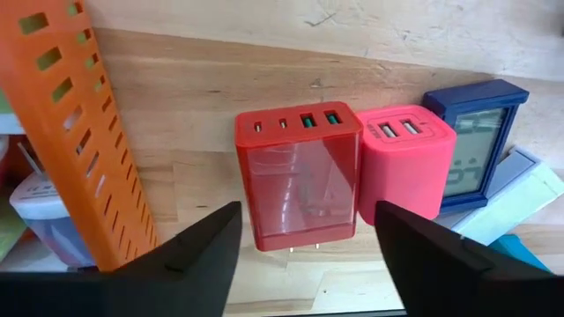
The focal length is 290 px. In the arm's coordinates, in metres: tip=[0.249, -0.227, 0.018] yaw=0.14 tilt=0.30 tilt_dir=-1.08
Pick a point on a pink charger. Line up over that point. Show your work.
Pink charger: at (405, 172)
Going straight down, the gripper lands at: (309, 206)
Offset right in the picture ≈ 0.033 m
Offset up in the picture ≈ 0.018 m
Picture right, in the arm's axes = (cos(yaw), sin(yaw)) = (cos(0.14), sin(0.14)) = (0.990, 0.140)
Picture up, in the arm's axes = (-sin(yaw), cos(yaw)) = (-0.140, 0.990)
Move = offset right · picture right + offset up · picture up = 0.033 · (0.990, 0.140) + 0.018 · (-0.140, 0.990) = (0.030, 0.022) m
New position = tip + move = (0.249, -0.227) + (0.030, 0.022) = (0.279, -0.205) m
Distance to move = √(0.030² + 0.022²) = 0.037 m
Lined up to begin with (within 0.02 m)? 0.037 ≥ 0.02, so no
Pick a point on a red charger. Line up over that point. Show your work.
Red charger: at (298, 180)
Going straight down, the gripper lands at: (309, 206)
Offset right in the picture ≈ -0.004 m
Offset up in the picture ≈ 0.013 m
Picture right, in the arm's axes = (cos(yaw), sin(yaw)) = (cos(0.14), sin(0.14)) = (0.990, 0.140)
Picture up, in the arm's axes = (-sin(yaw), cos(yaw)) = (-0.140, 0.990)
Move = offset right · picture right + offset up · picture up = -0.004 · (0.990, 0.140) + 0.013 · (-0.140, 0.990) = (-0.006, 0.012) m
New position = tip + move = (0.249, -0.227) + (-0.006, 0.012) = (0.243, -0.215) m
Distance to move = √((-0.006)² + 0.012²) = 0.013 m
Lined up to begin with (within 0.02 m)? 0.013 < 0.02, so yes
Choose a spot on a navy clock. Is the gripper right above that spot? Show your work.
Navy clock: at (477, 140)
Going straight down, the gripper lands at: (309, 206)
Offset right in the picture ≈ 0.075 m
Offset up in the picture ≈ 0.016 m
Picture right, in the arm's axes = (cos(yaw), sin(yaw)) = (cos(0.14), sin(0.14)) = (0.990, 0.140)
Picture up, in the arm's axes = (-sin(yaw), cos(yaw)) = (-0.140, 0.990)
Move = offset right · picture right + offset up · picture up = 0.075 · (0.990, 0.140) + 0.016 · (-0.140, 0.990) = (0.072, 0.026) m
New position = tip + move = (0.249, -0.227) + (0.072, 0.026) = (0.321, -0.201) m
Distance to move = √(0.072² + 0.026²) = 0.077 m
Lined up (within 0.02 m)? 0.077 ≥ 0.02, so no
